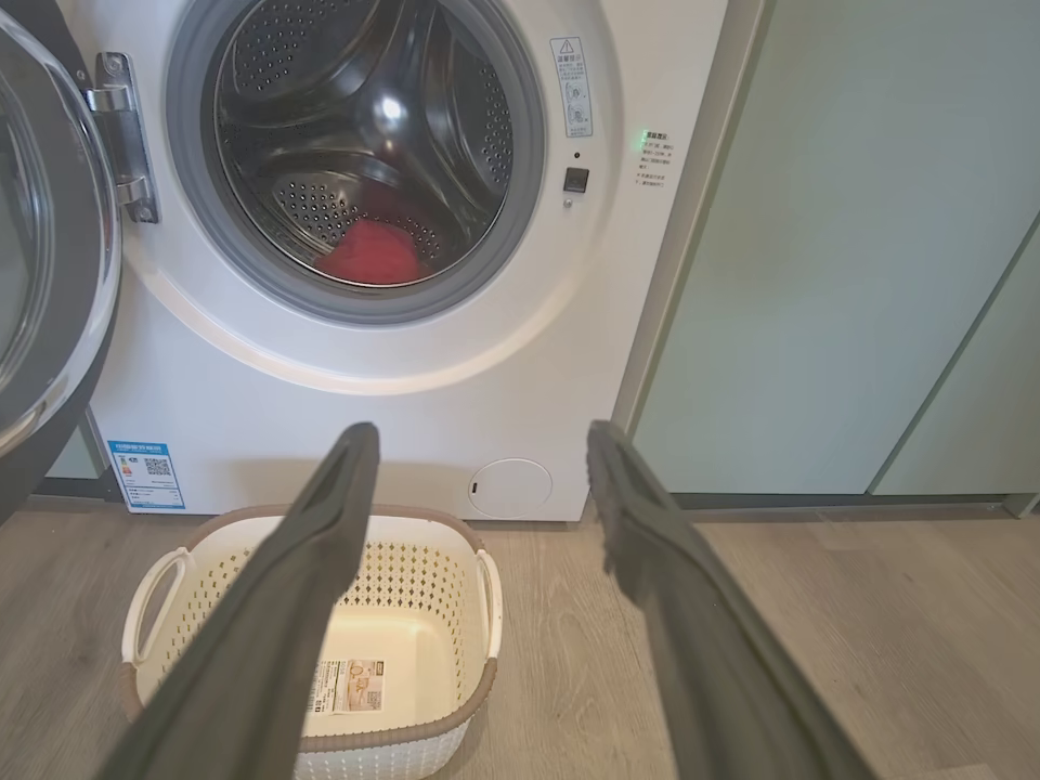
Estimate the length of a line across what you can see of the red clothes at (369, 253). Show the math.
Physical size ~ 6.6 cm
Endpoints: (367, 283), (372, 220)
Apparent size = sqrt((372 - 367)**2 + (283 - 220)**2) = 63 px
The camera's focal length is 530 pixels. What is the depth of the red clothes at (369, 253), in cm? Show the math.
Distance from the camera = focal length * physical size / apparent size = 530 * 6.6 / 63 = 55.5 cm
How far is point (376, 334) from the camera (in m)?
0.591
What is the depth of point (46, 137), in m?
0.330
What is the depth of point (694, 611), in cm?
6.7
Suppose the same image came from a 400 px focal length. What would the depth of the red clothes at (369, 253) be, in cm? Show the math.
Distance from the camera = focal length * physical size / apparent size = 400 * 6.6 / 63 = 41.9 cm
